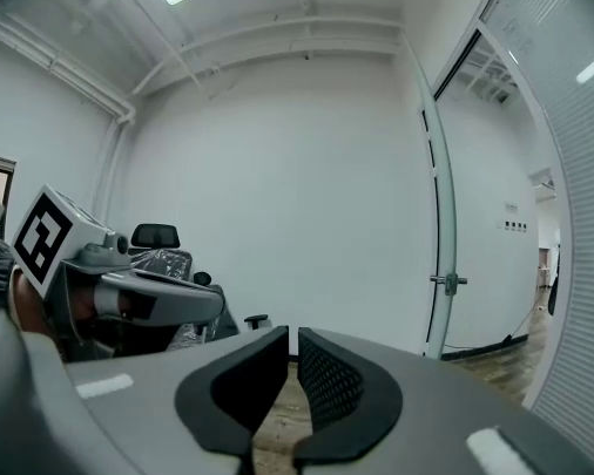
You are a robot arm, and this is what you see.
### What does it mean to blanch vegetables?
Boil briefly, then cool in ice water

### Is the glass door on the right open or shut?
Open

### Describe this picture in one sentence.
A wide-angle view past a gripper's dark jaws shows a plain white-walled room with an office chair, a black-and-white marker on a device at the left, and a glass door at the right.

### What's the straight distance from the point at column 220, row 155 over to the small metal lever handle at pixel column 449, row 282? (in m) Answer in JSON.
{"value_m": 2.00}

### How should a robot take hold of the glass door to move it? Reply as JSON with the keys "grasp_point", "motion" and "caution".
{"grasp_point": "the metal handle on the door's edge", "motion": "grip the handle and swing the door slowly on its hinges", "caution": "avoid knocking the glass or using too much force"}

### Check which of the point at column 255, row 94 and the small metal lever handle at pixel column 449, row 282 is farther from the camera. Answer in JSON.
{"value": "point at column 255, row 94"}

